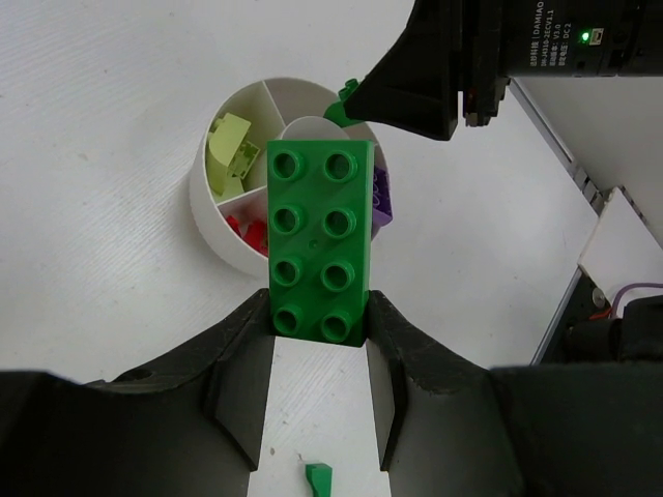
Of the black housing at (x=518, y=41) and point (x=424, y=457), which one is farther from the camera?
The black housing at (x=518, y=41)
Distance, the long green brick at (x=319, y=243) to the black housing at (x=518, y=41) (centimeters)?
15.9 cm
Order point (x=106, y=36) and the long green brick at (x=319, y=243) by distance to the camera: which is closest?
The long green brick at (x=319, y=243)
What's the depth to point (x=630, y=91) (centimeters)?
57.8 cm
